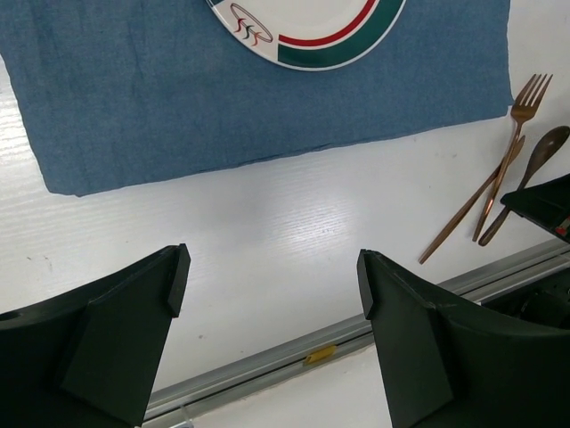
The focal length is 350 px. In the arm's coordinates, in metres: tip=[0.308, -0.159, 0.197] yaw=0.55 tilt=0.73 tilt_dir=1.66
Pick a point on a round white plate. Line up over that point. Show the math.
Round white plate: pixel (301, 35)
Going straight down, the gripper lands at: (204, 188)
Gap right in the image ~ 0.087 m
Gap up in the image ~ 0.132 m
Image right, in the arm's axes = (cos(yaw), sin(yaw)) = (cos(0.55), sin(0.55)) = (0.853, 0.523)
Image up, in the arm's axes = (-sin(yaw), cos(yaw)) = (-0.523, 0.853)
Move = gap right * image right + gap up * image up = 0.087 * (0.853, 0.523) + 0.132 * (-0.523, 0.853) = (0.005, 0.158) m
Target = tip + move = (0.308, -0.159) + (0.005, 0.158) = (0.313, -0.001) m
Length of the move = sqrt(0.005**2 + 0.158**2) = 0.158 m
Lined up already (within 0.02 m)? 0.158 >= 0.02, so no
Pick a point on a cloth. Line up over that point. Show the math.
Cloth: pixel (137, 91)
Going straight down, the gripper lands at: (204, 188)
Gap right in the image ~ -0.049 m
Gap up in the image ~ 0.081 m
Image right, in the arm's axes = (cos(yaw), sin(yaw)) = (cos(0.55), sin(0.55)) = (0.853, 0.523)
Image up, in the arm's axes = (-sin(yaw), cos(yaw)) = (-0.523, 0.853)
Move = gap right * image right + gap up * image up = -0.049 * (0.853, 0.523) + 0.081 * (-0.523, 0.853) = (-0.084, 0.043) m
Target = tip + move = (0.308, -0.159) + (-0.084, 0.043) = (0.224, -0.116) m
Length of the move = sqrt((-0.084)**2 + 0.043**2) = 0.094 m
Lined up already (within 0.02 m)? 0.094 >= 0.02, so no
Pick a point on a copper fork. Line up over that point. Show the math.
Copper fork: pixel (523, 111)
Going straight down, the gripper lands at: (204, 188)
Gap right in the image ~ 0.384 m
Gap up in the image ~ 0.078 m
Image right, in the arm's axes = (cos(yaw), sin(yaw)) = (cos(0.55), sin(0.55)) = (0.853, 0.523)
Image up, in the arm's axes = (-sin(yaw), cos(yaw)) = (-0.523, 0.853)
Move = gap right * image right + gap up * image up = 0.384 * (0.853, 0.523) + 0.078 * (-0.523, 0.853) = (0.287, 0.267) m
Target = tip + move = (0.308, -0.159) + (0.287, 0.267) = (0.595, 0.108) m
Length of the move = sqrt(0.287**2 + 0.267**2) = 0.392 m
Lined up already (within 0.02 m)? 0.392 >= 0.02, so no
